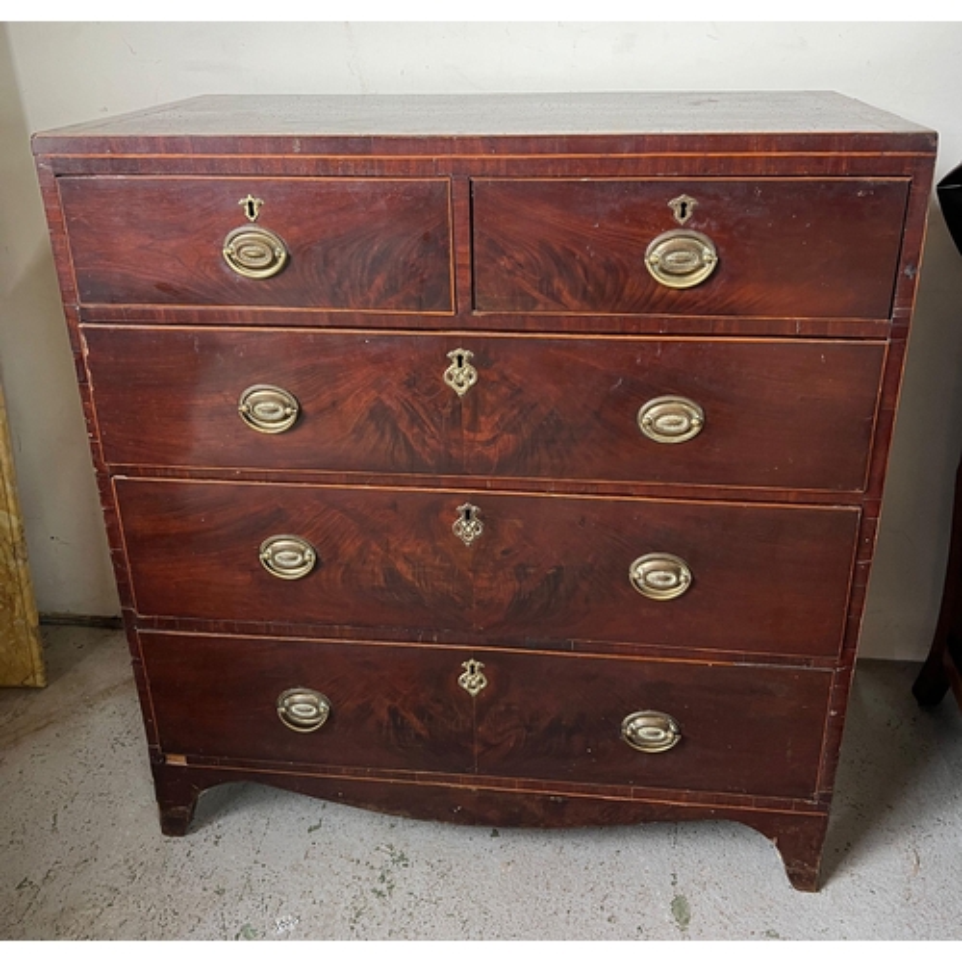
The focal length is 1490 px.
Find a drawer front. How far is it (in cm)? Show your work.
Pixel: (495, 412)
Endpoints: (97, 395), (870, 418)
Span in pixels = √((870 − 97)² + (418 − 395)²) = 773 px
Physical span ≈ 94.1 cm
Distance = focal length × physical span / span in pixels = 1490 × 94.1 / 773 = 181.4 cm
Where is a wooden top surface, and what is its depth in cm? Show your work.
Pixel: (505, 124)
Endpoints: (35, 139), (928, 131)
Span in pixels = √((928 − 35)² + (139 − 131)²) = 893 px
Physical span ≈ 106.9 cm
Distance = focal length × physical span / span in pixels = 1490 × 106.9 / 893 = 178.4 cm
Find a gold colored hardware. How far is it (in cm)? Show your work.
Pixel: (682, 258)
Endpoints: (645, 260), (716, 256)
Span in pixels = √((716 − 645)² + (260 − 256)²) = 71 px
Physical span ≈ 8.2 cm
Distance = focal length × physical span / span in pixels = 1490 × 8.2 / 71 = 172.1 cm
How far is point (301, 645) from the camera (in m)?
1.998
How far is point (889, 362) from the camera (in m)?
1.736
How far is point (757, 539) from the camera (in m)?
1.848
